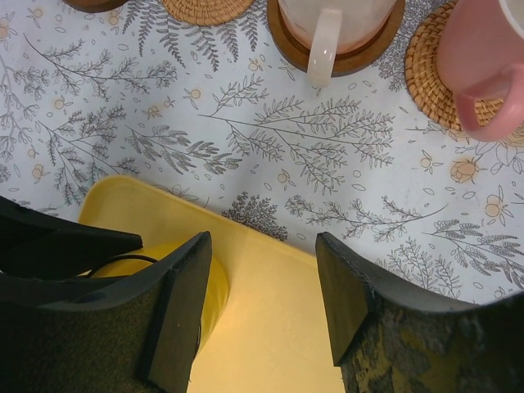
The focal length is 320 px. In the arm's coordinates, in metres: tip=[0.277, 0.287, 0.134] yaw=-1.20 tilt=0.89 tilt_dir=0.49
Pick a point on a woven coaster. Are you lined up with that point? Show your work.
Woven coaster: pixel (431, 96)
Where the gripper would land if lowered vertically: (286, 223)
Offset right in the image ≈ 0.117 m
Offset up in the image ≈ 0.102 m
Image right, in the arm's axes = (cos(yaw), sin(yaw)) = (cos(-1.20), sin(-1.20)) = (0.362, -0.932)
Image up, in the arm's axes = (-sin(yaw), cos(yaw)) = (0.932, 0.362)
Move = offset right × image right + offset up × image up = 0.117 × (0.362, -0.932) + 0.102 × (0.932, 0.362) = (0.137, -0.072) m
Goal = tip + move = (0.277, 0.287) + (0.137, -0.072) = (0.414, 0.215) m
Distance to move = √(0.137² + (-0.072)²) = 0.155 m
Lined up (within 0.02 m)? 0.155 ≥ 0.02, so no
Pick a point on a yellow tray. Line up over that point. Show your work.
Yellow tray: pixel (268, 344)
Where the gripper would land if lowered vertically: (286, 223)
Offset right in the image ≈ -0.016 m
Offset up in the image ≈ -0.103 m
Image right, in the arm's axes = (cos(yaw), sin(yaw)) = (cos(-1.20), sin(-1.20)) = (0.362, -0.932)
Image up, in the arm's axes = (-sin(yaw), cos(yaw)) = (0.932, 0.362)
Move = offset right × image right + offset up × image up = -0.016 × (0.362, -0.932) + (-0.103) × (0.932, 0.362) = (-0.102, -0.022) m
Goal = tip + move = (0.277, 0.287) + (-0.102, -0.022) = (0.175, 0.265) m
Distance to move = √((-0.102)² + (-0.022)²) = 0.104 m
Lined up before the move (within 0.02 m)? 0.104 ≥ 0.02, so no
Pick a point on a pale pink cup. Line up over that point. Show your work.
Pale pink cup: pixel (481, 47)
Where the gripper would land if lowered vertically: (286, 223)
Offset right in the image ≈ 0.116 m
Offset up in the image ≈ 0.104 m
Image right, in the arm's axes = (cos(yaw), sin(yaw)) = (cos(-1.20), sin(-1.20)) = (0.362, -0.932)
Image up, in the arm's axes = (-sin(yaw), cos(yaw)) = (0.932, 0.362)
Move = offset right × image right + offset up × image up = 0.116 × (0.362, -0.932) + 0.104 × (0.932, 0.362) = (0.139, -0.070) m
Goal = tip + move = (0.277, 0.287) + (0.139, -0.070) = (0.416, 0.217) m
Distance to move = √(0.139² + (-0.070)²) = 0.156 m
Lined up before the move (within 0.02 m)? 0.156 ≥ 0.02, so no
